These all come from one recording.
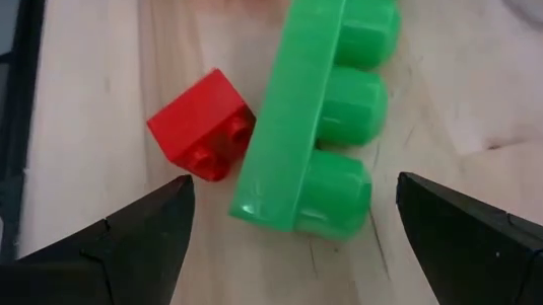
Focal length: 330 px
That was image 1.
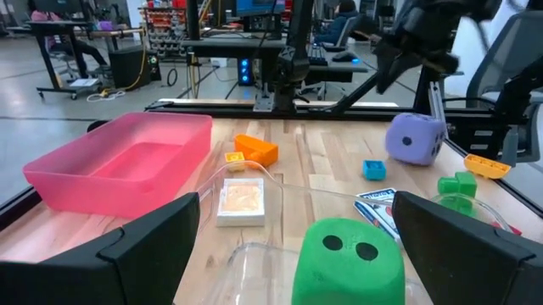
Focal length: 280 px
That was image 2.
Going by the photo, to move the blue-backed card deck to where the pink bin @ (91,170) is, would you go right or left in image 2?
left
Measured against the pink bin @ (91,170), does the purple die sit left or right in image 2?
right
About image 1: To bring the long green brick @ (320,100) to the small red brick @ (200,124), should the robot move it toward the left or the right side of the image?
left
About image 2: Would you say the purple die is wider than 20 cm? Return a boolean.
false
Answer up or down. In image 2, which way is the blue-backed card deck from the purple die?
down
